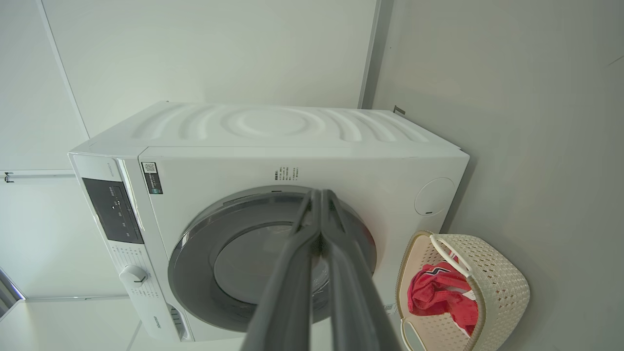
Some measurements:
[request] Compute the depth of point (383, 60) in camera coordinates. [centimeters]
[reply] 93.1 centimeters.
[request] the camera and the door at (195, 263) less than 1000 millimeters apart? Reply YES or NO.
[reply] YES.
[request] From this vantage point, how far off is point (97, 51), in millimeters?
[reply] 795 millimeters.
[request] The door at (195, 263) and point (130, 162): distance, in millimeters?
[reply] 239 millimeters.
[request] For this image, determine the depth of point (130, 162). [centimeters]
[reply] 41.7 centimeters.
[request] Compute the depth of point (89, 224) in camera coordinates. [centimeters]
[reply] 109.6 centimeters.
